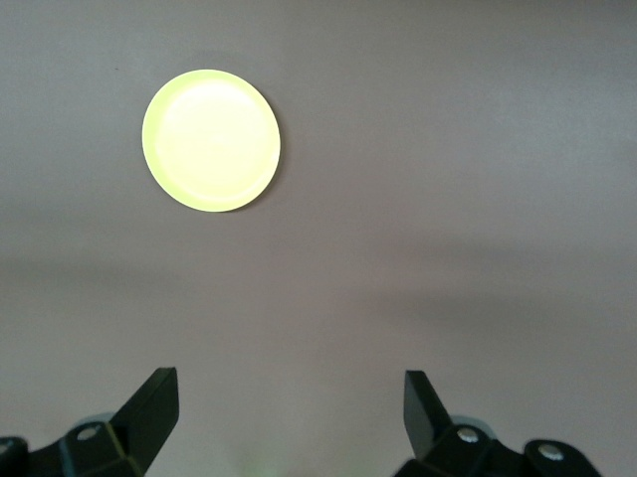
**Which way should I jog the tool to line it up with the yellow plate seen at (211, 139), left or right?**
left

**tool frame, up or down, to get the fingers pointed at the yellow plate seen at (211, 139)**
up

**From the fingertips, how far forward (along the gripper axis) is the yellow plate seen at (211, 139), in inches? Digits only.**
15.1

